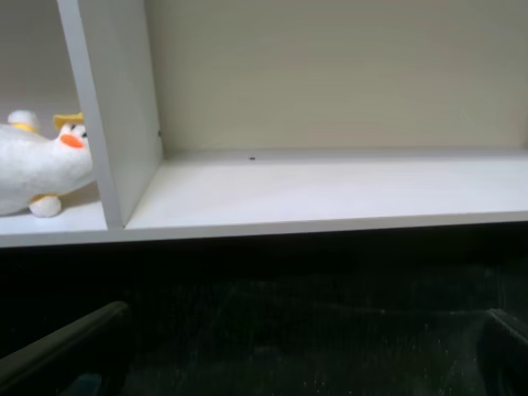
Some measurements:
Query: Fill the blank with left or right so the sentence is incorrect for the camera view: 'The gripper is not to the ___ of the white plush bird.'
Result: right
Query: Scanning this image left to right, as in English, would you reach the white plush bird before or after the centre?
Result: before
